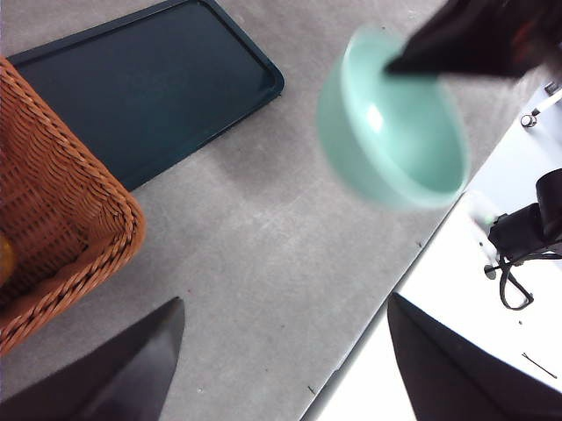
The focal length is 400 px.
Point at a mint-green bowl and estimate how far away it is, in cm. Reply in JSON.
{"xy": [392, 140], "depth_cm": 35.1}
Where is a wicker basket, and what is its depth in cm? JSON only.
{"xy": [73, 223], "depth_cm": 32.3}
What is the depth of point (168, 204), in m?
0.373
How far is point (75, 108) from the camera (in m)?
0.370
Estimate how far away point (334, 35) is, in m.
0.573
